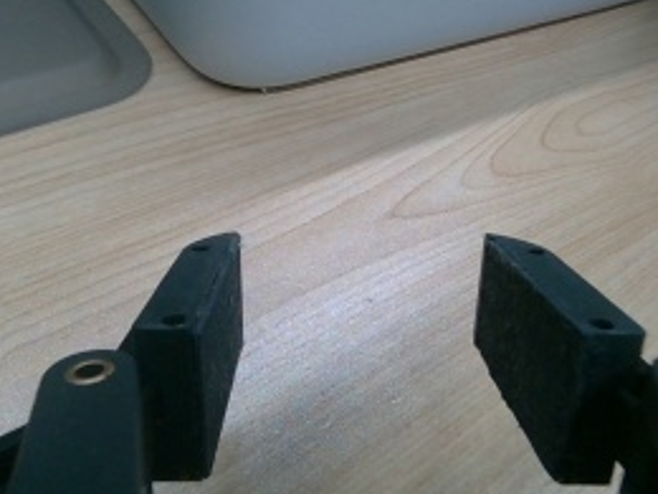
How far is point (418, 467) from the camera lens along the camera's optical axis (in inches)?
4.68

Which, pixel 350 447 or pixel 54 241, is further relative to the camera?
pixel 54 241

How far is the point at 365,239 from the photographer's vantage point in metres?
0.160

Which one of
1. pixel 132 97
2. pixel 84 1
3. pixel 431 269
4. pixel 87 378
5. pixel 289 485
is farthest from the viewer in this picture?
pixel 84 1

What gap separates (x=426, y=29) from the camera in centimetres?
21.5

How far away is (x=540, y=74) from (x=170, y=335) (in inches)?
8.74

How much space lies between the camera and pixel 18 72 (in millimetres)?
182

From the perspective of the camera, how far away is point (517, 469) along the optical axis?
12.2 centimetres

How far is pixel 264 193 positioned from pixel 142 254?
41mm

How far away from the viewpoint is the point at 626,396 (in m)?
0.071

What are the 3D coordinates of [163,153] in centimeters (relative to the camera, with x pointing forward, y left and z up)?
(16.9, 5.2, 2.9)

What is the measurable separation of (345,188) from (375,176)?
0.51 inches

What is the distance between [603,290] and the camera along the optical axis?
6.40 inches

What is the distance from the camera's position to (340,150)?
0.605ft

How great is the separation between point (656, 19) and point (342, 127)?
8.74 inches

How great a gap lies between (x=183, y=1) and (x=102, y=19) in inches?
1.94

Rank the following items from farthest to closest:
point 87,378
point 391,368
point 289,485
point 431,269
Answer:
1. point 431,269
2. point 391,368
3. point 289,485
4. point 87,378

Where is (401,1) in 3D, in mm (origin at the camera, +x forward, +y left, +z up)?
(195, -25, 87)

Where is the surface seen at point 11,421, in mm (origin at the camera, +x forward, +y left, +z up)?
(110, 65, -36)

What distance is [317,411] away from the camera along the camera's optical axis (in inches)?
4.85

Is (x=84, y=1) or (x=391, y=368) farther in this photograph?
(x=84, y=1)

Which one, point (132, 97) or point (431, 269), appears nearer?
point (431, 269)

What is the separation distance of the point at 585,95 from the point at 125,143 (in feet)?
0.617
